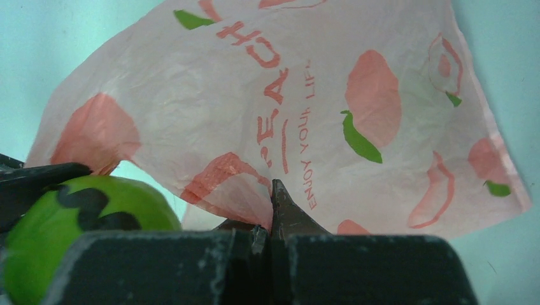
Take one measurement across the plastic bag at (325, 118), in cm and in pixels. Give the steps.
True span ~ 37.4 cm
Edges: (42, 118), (493, 118)
Span in pixels = 493 - 42 = 451 px
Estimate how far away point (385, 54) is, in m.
0.280
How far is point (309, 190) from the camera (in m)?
0.294
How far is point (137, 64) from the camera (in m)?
0.147
